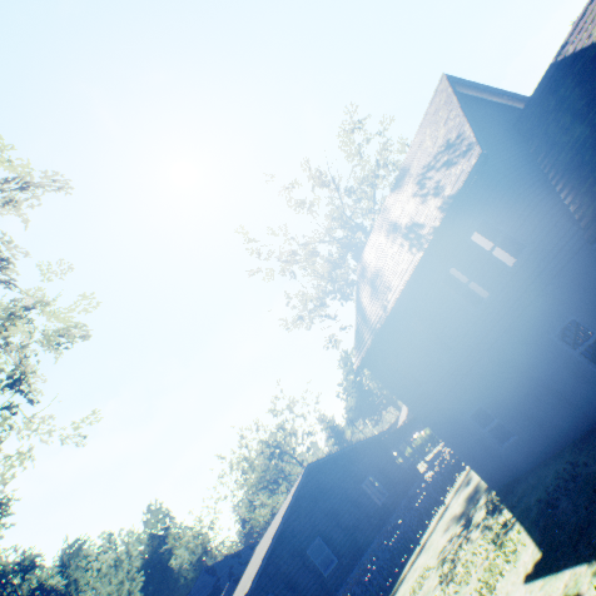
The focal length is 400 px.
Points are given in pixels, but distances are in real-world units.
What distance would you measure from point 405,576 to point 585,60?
68.1ft

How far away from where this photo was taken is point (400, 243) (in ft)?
51.0

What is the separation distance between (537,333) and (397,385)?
6686 mm

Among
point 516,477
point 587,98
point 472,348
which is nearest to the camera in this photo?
point 587,98

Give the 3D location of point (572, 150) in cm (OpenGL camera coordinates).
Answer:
(780, 418, -1027)

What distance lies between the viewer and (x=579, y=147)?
395 inches

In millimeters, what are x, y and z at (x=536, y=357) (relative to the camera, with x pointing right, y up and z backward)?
(7302, -1749, -11794)

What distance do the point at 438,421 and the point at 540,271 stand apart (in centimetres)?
790

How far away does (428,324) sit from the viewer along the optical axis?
46.9 ft

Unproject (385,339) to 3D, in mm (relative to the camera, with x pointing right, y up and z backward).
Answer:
(3644, -1603, -16300)

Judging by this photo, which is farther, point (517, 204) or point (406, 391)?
point (406, 391)

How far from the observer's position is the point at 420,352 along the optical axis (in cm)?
1519

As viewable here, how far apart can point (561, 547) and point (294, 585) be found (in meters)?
17.9

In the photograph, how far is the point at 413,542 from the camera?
65.5 ft

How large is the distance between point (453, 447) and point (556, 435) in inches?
173

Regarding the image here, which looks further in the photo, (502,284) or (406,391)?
(406,391)

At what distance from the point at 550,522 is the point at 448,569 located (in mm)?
5328

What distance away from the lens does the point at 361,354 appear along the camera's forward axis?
17.7 m

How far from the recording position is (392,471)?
27.6 metres

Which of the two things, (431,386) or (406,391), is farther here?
(406,391)

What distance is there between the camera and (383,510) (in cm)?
2599

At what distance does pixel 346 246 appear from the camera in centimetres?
3039

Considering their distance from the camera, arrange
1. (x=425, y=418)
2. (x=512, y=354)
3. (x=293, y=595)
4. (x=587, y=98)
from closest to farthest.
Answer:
(x=587, y=98) < (x=512, y=354) < (x=425, y=418) < (x=293, y=595)
